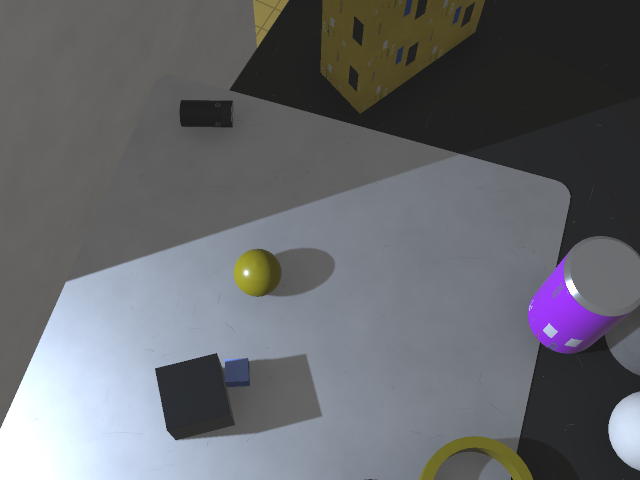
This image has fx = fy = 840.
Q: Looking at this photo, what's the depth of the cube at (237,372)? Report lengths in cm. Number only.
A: 72.1
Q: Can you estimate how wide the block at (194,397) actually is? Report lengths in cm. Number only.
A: 5.2
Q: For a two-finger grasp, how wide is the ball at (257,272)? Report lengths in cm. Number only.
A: 4.1
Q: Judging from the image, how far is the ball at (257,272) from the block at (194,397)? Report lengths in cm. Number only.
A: 12.1
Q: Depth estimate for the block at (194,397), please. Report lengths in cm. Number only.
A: 68.0
